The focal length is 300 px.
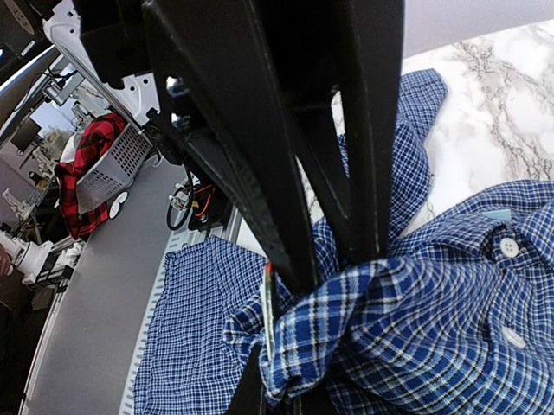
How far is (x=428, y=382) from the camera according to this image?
6.4 centimetres

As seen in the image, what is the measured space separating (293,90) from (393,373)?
9.1 centimetres

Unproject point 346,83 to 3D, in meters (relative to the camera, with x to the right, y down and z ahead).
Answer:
(0.018, -0.029, 0.065)

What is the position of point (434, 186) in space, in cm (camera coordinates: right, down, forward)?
(15.1, -1.8, 24.5)

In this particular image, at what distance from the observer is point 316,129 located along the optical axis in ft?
0.33

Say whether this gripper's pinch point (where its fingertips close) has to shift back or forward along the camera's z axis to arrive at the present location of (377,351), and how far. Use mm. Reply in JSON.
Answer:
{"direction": "back", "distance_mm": 25}

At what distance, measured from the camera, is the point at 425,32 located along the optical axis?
0.38 m

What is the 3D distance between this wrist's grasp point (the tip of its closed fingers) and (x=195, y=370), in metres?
0.21

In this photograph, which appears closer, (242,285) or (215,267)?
(242,285)

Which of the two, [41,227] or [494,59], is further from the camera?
[41,227]

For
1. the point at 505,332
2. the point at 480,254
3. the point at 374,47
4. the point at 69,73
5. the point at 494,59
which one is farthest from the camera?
the point at 69,73

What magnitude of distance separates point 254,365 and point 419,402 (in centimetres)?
5.0

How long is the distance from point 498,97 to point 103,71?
1.195ft

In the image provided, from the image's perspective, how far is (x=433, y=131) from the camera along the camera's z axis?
282 millimetres

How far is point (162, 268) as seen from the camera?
393 millimetres

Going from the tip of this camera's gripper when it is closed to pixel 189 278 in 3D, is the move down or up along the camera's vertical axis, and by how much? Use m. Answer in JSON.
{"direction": "down", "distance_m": 0.036}

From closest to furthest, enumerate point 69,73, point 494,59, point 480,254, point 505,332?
point 505,332
point 480,254
point 494,59
point 69,73

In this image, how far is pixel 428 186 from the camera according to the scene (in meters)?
0.24

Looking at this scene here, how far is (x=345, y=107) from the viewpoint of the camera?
6.8 cm

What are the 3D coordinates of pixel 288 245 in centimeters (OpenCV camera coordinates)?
(0.4, 0.9, 6.6)

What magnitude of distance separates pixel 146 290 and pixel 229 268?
156 millimetres

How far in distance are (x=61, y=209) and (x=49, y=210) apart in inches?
109.37

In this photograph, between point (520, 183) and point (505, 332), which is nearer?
point (505, 332)

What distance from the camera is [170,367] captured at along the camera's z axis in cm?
27.1

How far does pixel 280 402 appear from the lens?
0.199 feet

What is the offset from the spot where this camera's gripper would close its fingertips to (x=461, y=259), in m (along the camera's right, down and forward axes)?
(0.096, -0.025, 0.034)

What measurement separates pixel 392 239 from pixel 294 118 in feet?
0.56
